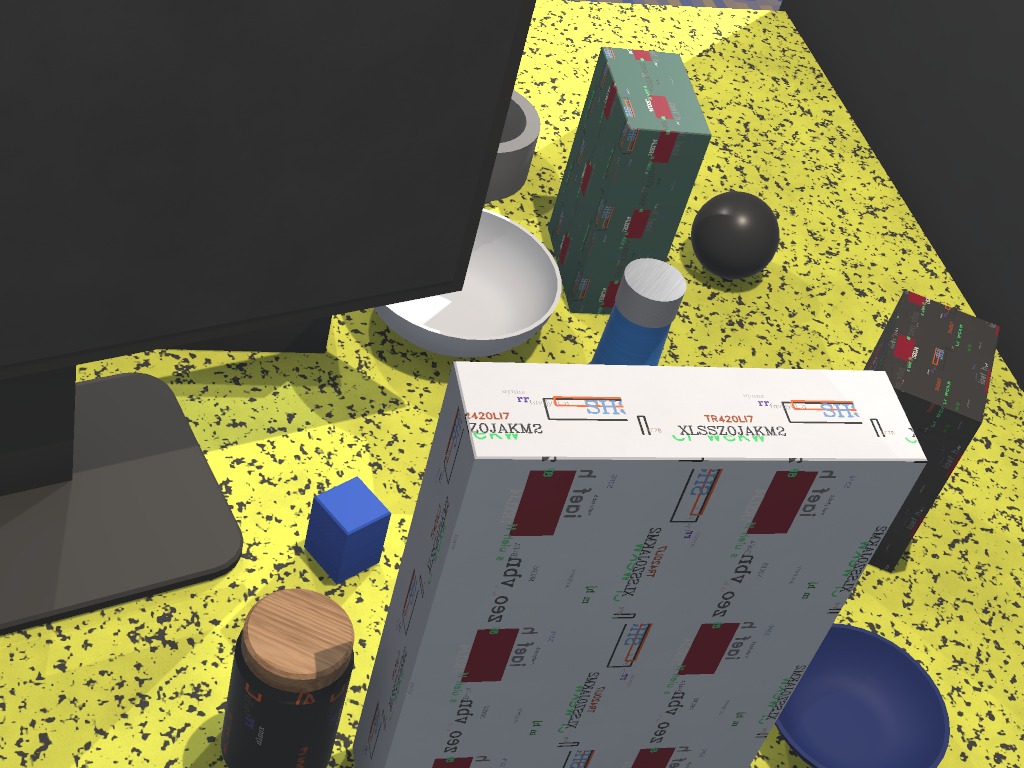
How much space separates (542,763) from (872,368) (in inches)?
14.50

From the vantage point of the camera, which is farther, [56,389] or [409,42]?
[56,389]

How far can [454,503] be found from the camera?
2.216ft

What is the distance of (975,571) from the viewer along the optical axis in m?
1.087

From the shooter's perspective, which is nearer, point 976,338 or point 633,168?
point 976,338

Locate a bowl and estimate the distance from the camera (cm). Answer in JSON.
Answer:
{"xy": [865, 706], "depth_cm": 98.1}

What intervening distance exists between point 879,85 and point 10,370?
2.777 feet

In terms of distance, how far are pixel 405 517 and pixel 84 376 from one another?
22.9 centimetres

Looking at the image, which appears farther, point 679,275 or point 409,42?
point 409,42

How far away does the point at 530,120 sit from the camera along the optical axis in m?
1.264

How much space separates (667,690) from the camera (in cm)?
79.9

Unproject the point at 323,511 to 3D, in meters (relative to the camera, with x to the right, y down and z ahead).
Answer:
(-0.111, 0.075, 0.944)

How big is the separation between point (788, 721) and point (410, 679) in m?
0.302

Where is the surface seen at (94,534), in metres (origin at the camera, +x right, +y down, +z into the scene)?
(-0.244, 0.088, 0.942)

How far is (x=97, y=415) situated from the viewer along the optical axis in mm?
1006

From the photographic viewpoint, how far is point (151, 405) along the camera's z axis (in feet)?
3.352

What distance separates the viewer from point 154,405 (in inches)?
40.25

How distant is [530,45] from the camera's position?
4.692 feet
